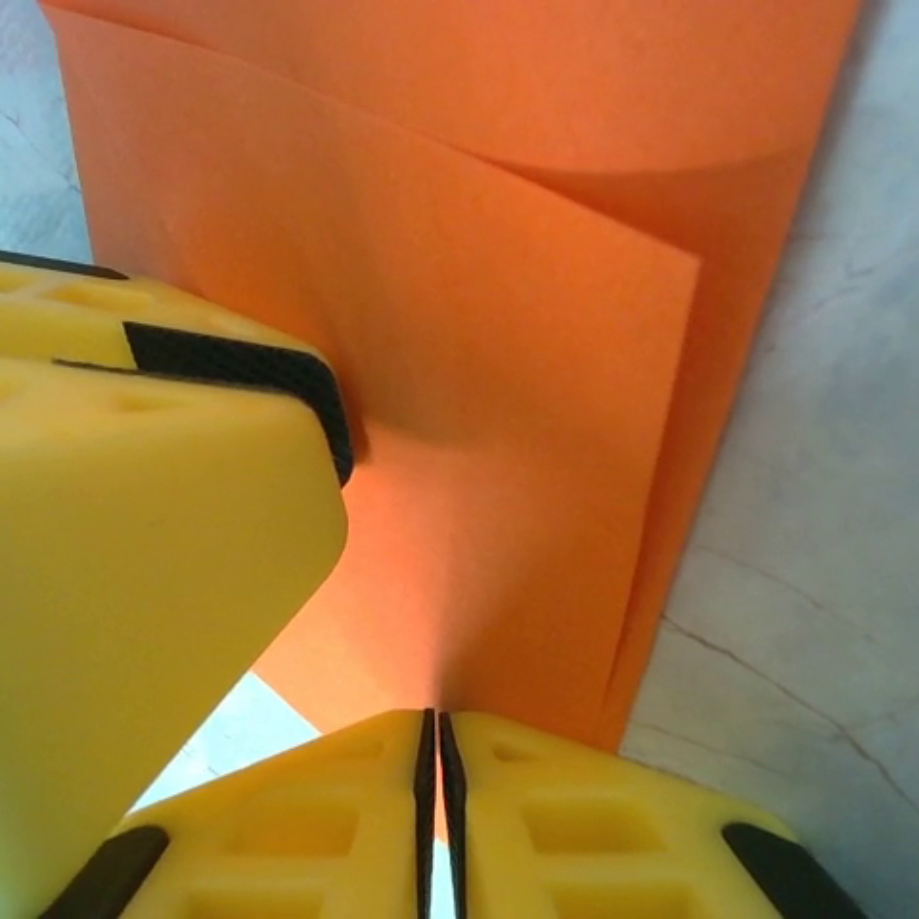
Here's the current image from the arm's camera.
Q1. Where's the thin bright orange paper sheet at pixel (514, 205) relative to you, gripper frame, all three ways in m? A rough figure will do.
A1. right: 0.00, then up: 0.06, then back: 0.01

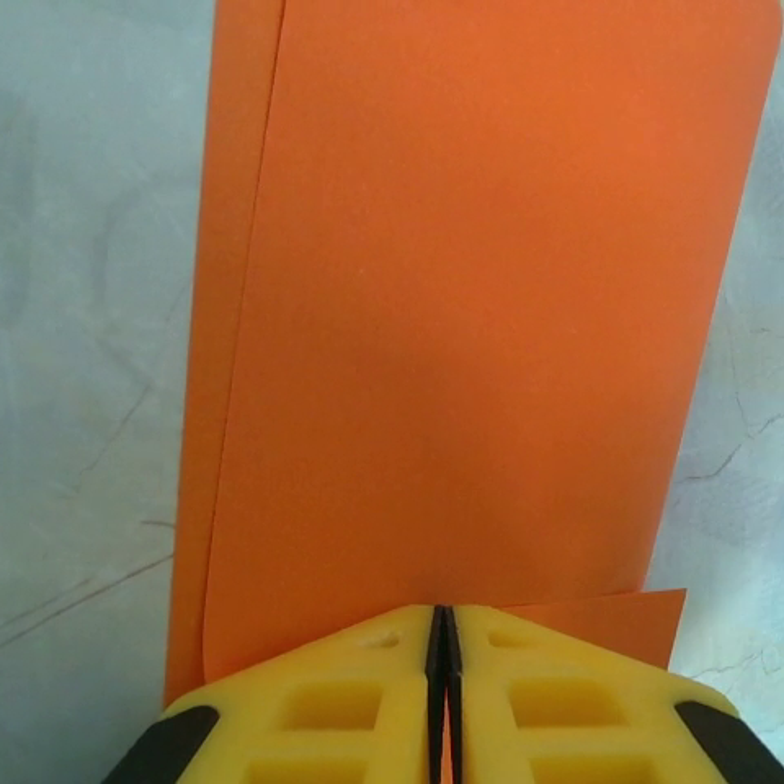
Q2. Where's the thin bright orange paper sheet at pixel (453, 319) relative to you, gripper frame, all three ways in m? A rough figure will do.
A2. right: 0.00, then up: 0.04, then forward: 0.01

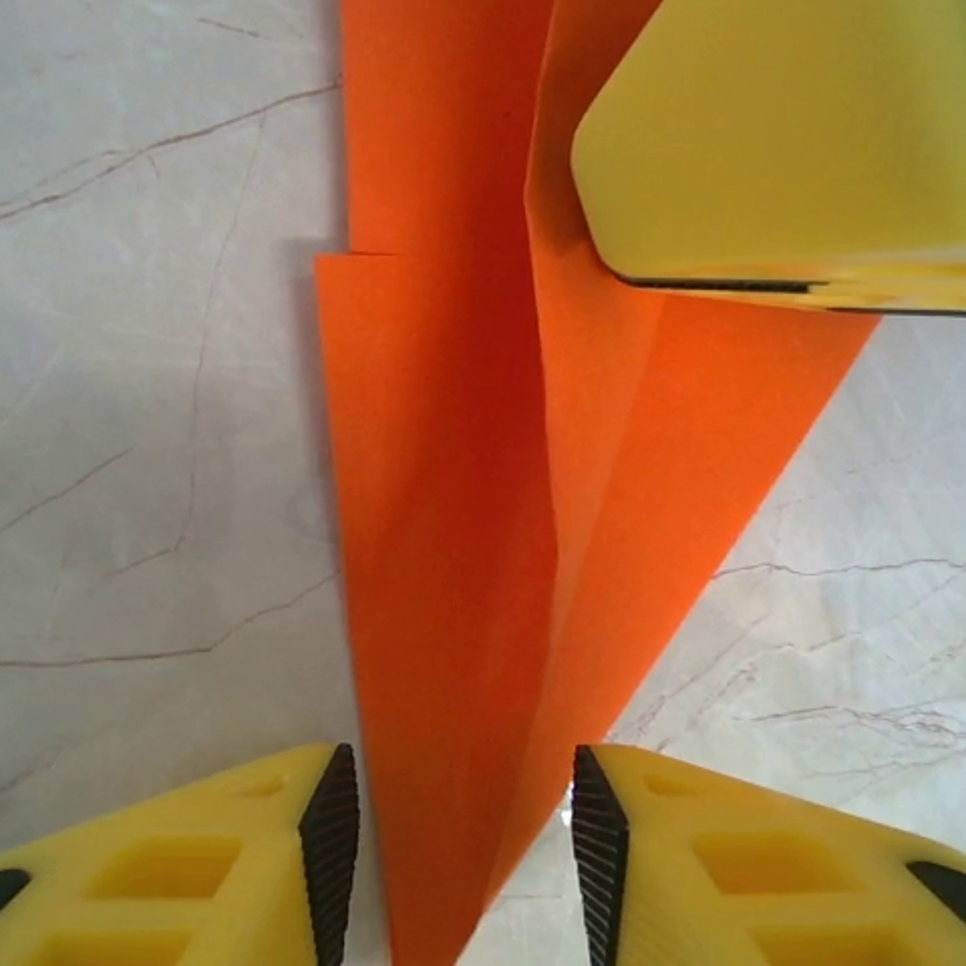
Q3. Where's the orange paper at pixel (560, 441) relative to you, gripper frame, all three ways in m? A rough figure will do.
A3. right: 0.01, then up: 0.03, then forward: 0.03

